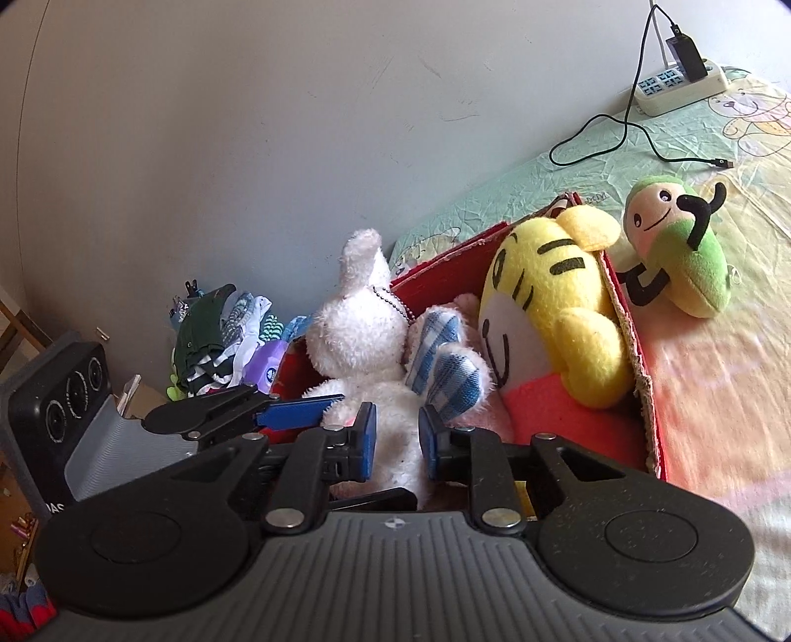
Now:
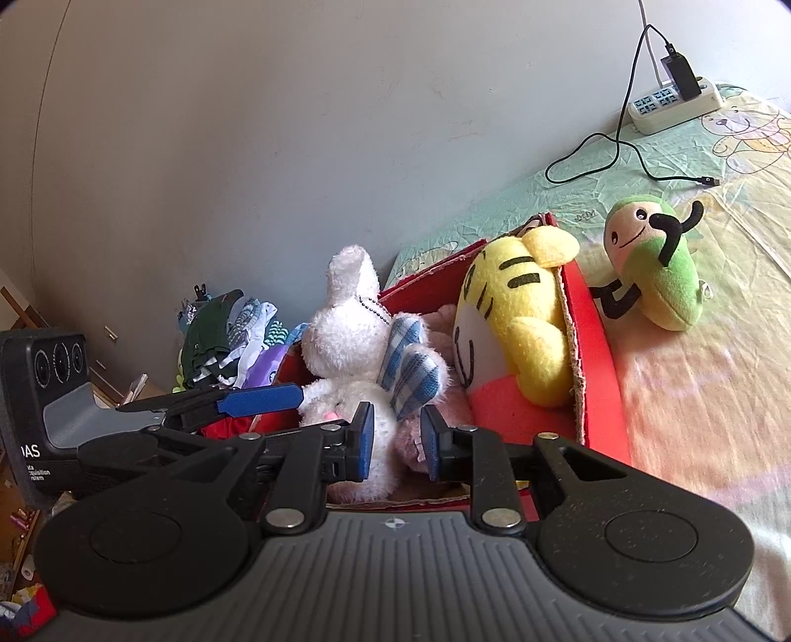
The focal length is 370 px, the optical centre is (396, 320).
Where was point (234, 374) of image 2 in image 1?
[229, 372]
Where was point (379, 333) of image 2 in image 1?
[396, 326]
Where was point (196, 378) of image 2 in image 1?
[190, 377]
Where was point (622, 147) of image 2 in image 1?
[629, 128]
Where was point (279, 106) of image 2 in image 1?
[269, 92]
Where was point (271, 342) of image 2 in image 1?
[267, 338]
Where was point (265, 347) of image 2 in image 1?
[260, 343]
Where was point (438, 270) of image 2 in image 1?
[454, 256]
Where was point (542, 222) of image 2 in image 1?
[571, 203]
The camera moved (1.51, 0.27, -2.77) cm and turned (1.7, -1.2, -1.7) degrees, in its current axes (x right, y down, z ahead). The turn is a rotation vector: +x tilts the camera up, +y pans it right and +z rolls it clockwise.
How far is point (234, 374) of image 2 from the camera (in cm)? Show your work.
In image 1: (229, 372)
Lens distortion: too large to triangulate
Depth ~ 74.8 cm
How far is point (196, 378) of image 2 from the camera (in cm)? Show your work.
In image 1: (190, 377)
Lens distortion: too large to triangulate
Depth ~ 77.4 cm
